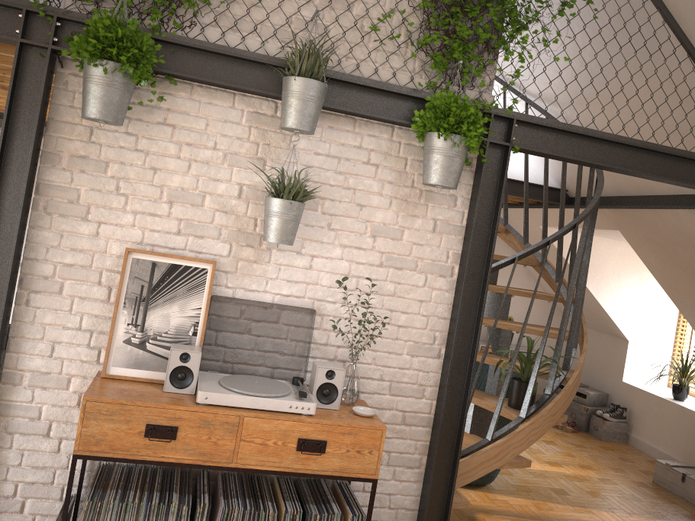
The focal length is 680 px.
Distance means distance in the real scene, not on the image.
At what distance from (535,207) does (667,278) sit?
1566 millimetres

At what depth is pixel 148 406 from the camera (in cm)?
279

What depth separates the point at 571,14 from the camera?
3.51 metres

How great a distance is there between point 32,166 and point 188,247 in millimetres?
762

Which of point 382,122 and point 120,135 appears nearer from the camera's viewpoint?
point 120,135

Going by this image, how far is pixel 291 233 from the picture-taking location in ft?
10.1

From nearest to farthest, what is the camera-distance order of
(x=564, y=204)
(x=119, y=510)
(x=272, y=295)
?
(x=119, y=510), (x=272, y=295), (x=564, y=204)

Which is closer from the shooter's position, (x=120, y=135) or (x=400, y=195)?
(x=120, y=135)

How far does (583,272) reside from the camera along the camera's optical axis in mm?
4294

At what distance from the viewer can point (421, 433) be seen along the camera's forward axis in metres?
3.53

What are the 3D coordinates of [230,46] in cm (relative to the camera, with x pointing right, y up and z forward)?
(-55, 100, 314)

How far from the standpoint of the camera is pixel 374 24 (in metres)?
3.32

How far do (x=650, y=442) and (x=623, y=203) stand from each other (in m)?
3.08

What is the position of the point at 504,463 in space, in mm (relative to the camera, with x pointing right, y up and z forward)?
(872, -1122, 3798)

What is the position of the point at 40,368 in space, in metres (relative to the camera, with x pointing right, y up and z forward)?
(-1.38, -0.48, 3.12)

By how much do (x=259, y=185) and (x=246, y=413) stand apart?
1.07m

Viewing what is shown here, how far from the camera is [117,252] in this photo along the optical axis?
314cm

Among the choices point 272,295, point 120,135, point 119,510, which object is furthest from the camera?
point 272,295

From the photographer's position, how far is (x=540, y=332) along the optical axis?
460 centimetres

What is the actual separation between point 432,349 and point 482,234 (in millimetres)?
649

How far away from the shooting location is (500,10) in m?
3.30

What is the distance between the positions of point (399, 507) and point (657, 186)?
3.08 m

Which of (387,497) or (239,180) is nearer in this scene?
(239,180)
